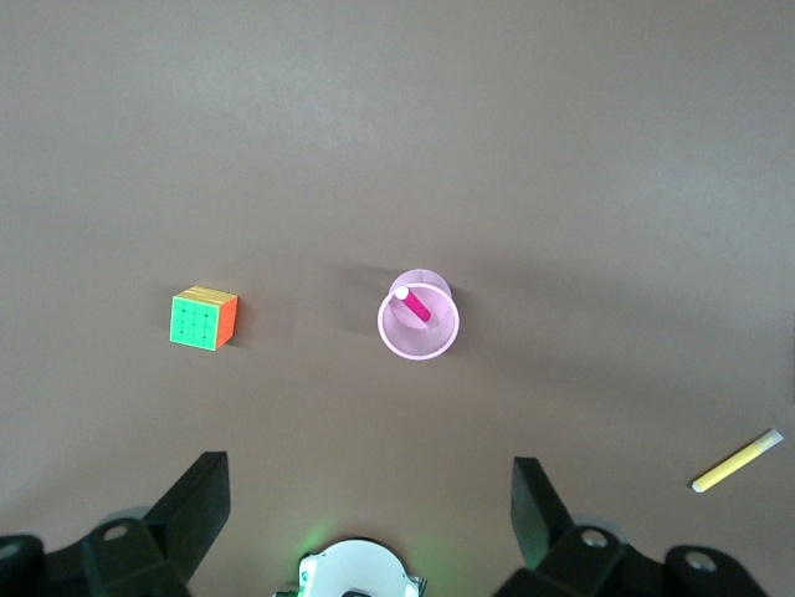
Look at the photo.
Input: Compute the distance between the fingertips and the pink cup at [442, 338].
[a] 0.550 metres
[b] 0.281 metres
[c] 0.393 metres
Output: c
